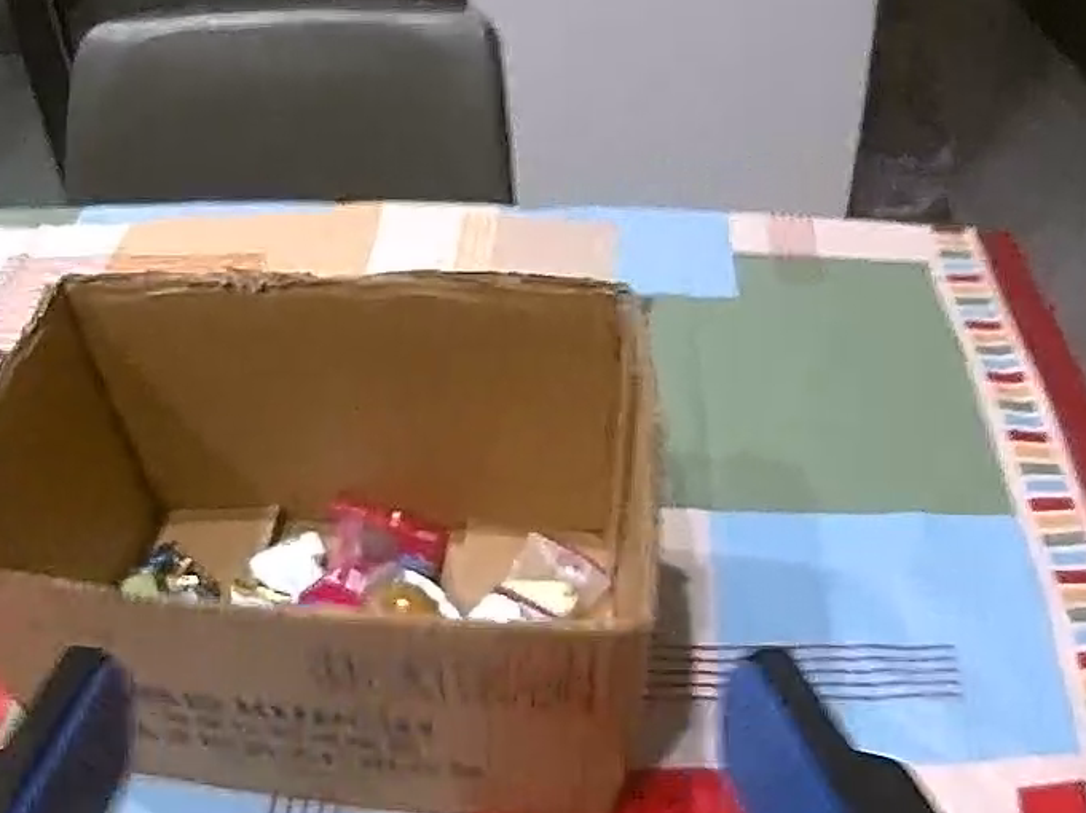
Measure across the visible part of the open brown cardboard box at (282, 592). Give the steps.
Real size: about 19.5 cm
Opposite edges: (270, 792), (301, 278)
Size in the image = sqrt((301 - 270)^2 + (792 - 278)^2) = 515 px
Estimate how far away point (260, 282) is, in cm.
36.8
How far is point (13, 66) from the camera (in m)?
1.639
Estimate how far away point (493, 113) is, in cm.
69.2
